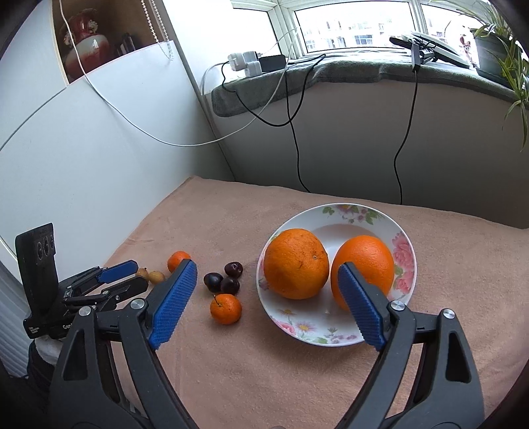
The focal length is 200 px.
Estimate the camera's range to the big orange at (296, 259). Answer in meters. The camera sees the big orange at (296, 259) at a depth of 0.179 meters.
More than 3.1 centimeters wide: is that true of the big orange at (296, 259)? Yes.
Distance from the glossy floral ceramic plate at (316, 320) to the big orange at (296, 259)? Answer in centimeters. The big orange at (296, 259) and the glossy floral ceramic plate at (316, 320) are 6.9 centimeters apart.
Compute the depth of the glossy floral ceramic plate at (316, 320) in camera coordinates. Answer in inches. From the lens, the glossy floral ceramic plate at (316, 320) is about 6.9 inches away.
